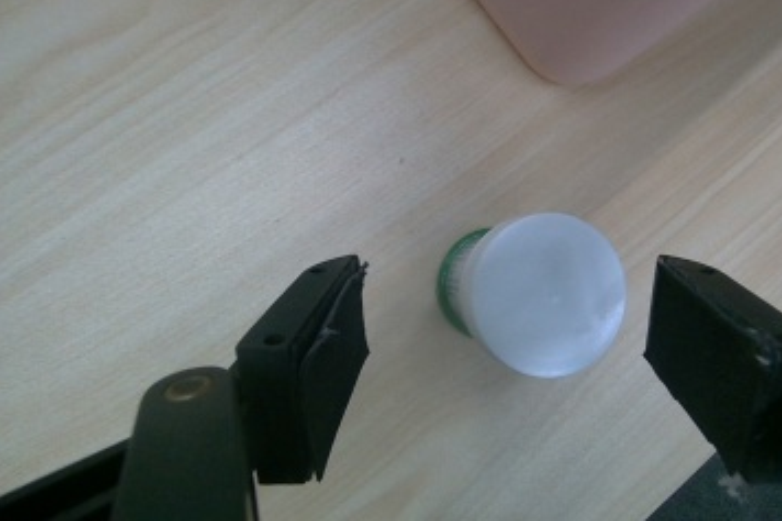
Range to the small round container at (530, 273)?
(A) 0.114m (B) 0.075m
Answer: (A)
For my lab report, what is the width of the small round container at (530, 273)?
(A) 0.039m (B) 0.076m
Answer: (A)
